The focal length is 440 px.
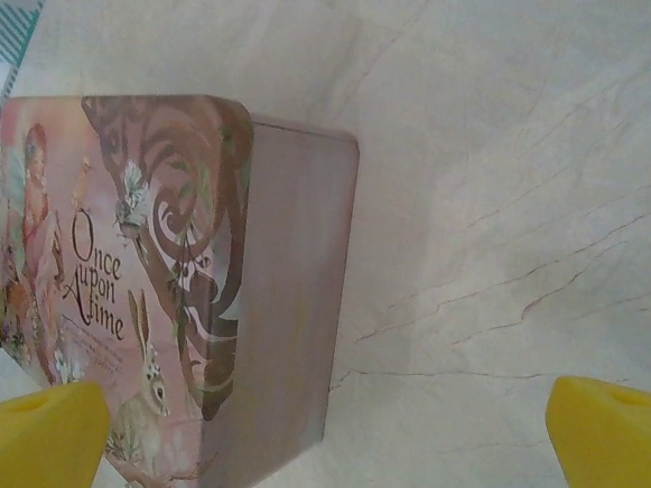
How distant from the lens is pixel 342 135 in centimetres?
20.6

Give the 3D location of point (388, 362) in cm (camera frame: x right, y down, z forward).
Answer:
(3.0, 5.7, 21.2)

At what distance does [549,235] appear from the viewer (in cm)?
16.3

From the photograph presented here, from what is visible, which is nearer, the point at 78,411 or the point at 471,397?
the point at 78,411

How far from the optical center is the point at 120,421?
0.683 ft

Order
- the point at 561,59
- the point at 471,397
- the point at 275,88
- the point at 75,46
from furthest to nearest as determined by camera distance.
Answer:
the point at 75,46, the point at 275,88, the point at 471,397, the point at 561,59

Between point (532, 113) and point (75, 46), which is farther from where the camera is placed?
point (75, 46)

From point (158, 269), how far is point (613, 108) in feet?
0.579

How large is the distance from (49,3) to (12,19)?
9.1 centimetres

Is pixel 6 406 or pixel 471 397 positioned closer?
pixel 6 406

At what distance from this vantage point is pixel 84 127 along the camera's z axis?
0.212 m

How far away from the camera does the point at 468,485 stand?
19.0cm

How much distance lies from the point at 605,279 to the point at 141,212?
179 millimetres

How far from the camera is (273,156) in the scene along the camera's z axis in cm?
16.7

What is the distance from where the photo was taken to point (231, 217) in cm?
15.7

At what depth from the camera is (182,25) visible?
0.298m

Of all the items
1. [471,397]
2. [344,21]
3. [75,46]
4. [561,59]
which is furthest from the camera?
[75,46]

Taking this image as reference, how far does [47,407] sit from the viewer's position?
0.255 feet

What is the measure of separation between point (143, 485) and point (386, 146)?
0.189 meters

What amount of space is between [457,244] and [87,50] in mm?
384

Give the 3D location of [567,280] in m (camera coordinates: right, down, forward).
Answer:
(0.088, 0.013, 0.161)

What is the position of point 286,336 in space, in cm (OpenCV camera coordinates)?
(-1.7, 4.1, 19.6)

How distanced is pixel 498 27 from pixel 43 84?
0.485 meters
